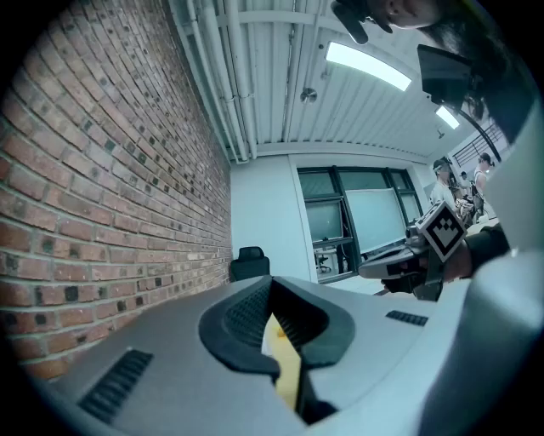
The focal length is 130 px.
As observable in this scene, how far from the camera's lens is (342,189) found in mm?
2366

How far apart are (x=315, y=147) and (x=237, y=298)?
2.656 metres

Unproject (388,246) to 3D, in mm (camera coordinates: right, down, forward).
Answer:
(2540, 675, 2161)

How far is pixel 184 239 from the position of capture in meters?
0.699

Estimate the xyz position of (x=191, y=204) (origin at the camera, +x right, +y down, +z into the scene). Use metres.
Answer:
(-0.560, -0.075, 0.830)

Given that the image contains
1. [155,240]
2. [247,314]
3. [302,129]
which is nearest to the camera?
[247,314]

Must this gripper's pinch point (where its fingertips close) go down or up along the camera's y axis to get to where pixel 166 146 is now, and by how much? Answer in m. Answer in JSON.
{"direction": "up", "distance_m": 0.436}

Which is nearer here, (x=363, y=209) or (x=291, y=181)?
(x=291, y=181)

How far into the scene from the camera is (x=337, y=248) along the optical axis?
224.7 centimetres

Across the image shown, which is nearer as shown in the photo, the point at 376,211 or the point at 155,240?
the point at 155,240

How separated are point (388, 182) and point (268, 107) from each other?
3.351 m

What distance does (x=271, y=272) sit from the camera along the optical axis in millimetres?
1676

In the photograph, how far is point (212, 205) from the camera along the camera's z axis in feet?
4.026

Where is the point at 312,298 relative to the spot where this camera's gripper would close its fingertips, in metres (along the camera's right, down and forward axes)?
(0.018, -0.002, -0.041)

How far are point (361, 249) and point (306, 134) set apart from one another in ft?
7.785

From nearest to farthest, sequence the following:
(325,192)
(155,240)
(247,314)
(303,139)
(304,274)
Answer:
(247,314) → (155,240) → (304,274) → (303,139) → (325,192)

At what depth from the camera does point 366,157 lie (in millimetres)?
2314

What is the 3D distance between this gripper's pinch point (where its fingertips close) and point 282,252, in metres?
1.723

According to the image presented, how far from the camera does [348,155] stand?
2.284m

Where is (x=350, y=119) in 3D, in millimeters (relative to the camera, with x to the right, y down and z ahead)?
(1380, -1647, 1693)

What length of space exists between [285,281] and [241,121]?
1985mm

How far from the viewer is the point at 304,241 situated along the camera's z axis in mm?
1812

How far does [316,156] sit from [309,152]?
0.195 m

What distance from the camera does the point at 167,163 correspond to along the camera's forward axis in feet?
1.898

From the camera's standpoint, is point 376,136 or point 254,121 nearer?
point 254,121

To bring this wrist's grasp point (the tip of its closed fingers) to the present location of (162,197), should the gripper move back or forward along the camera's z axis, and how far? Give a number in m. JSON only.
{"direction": "forward", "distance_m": 0.432}

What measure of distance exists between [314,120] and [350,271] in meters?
2.756
